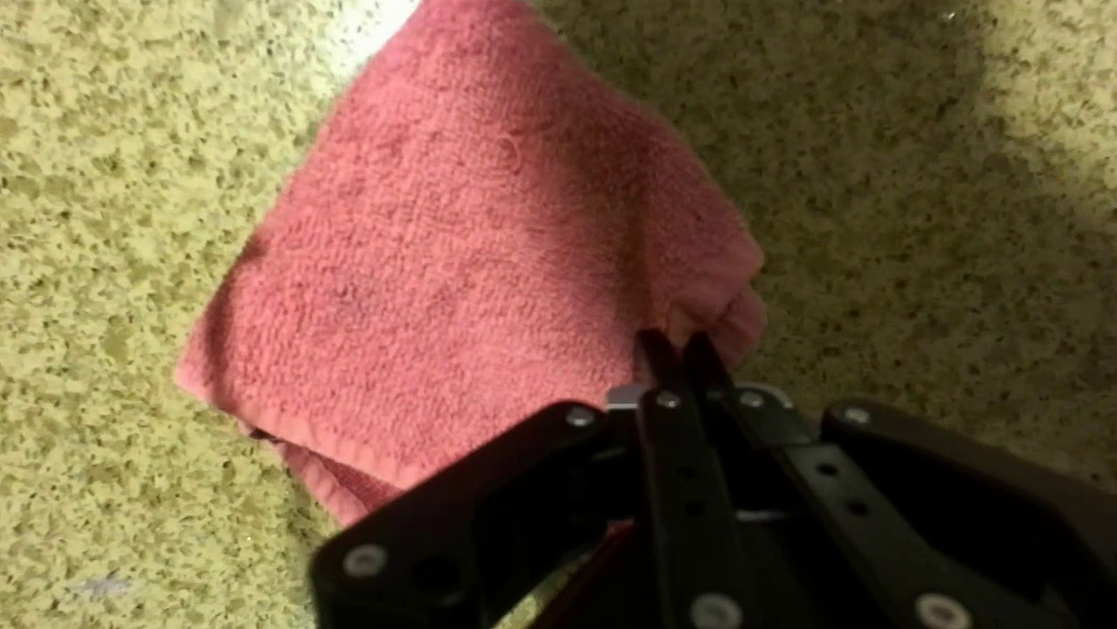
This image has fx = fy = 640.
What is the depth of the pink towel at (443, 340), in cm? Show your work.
True size ≈ 16.0 cm
Opposite edges: (314, 494), (642, 106)
Apparent size = √((642 − 314)² + (494 − 106)²) = 508 px
Depth = focal length × true size ÷ apparent size = 640 × 16.0 ÷ 508 = 20.2 cm
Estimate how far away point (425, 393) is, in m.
0.20
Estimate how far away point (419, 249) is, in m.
0.20
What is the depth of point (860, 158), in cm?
20.9
